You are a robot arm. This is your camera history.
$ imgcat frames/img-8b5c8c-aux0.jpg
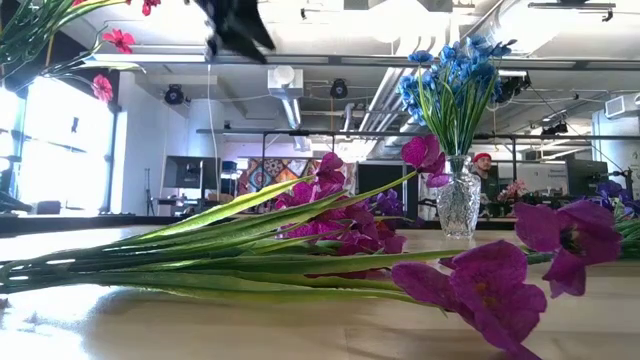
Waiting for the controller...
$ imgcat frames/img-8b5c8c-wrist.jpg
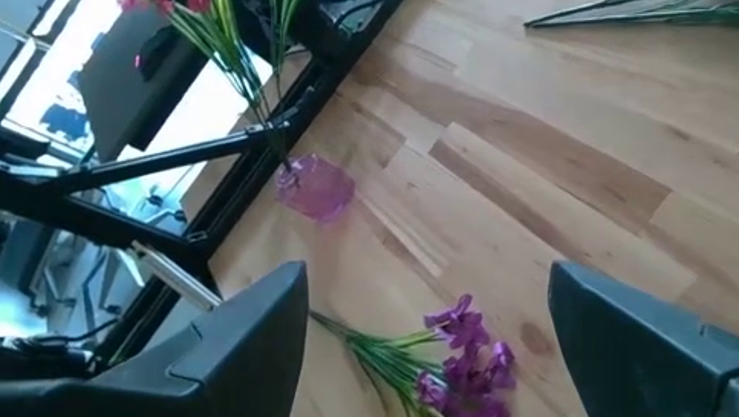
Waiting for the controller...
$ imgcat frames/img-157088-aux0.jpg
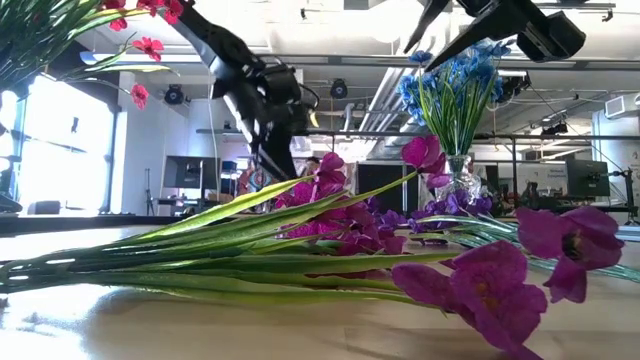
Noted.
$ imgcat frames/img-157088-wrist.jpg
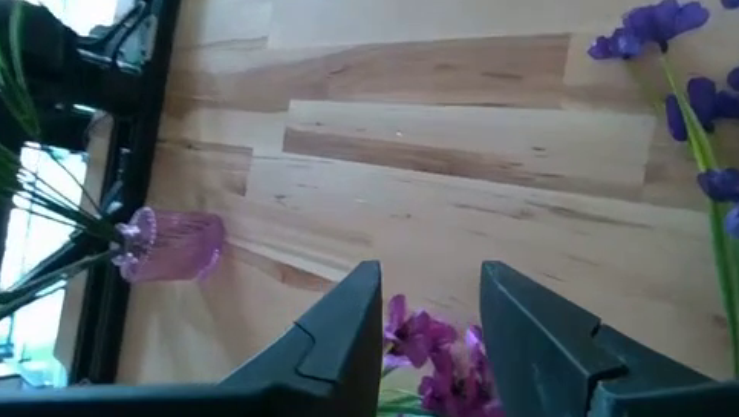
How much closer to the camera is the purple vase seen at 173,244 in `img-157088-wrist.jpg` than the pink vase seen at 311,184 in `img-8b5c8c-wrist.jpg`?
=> 120 mm
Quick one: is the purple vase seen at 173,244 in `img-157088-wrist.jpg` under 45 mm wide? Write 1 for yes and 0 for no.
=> 0
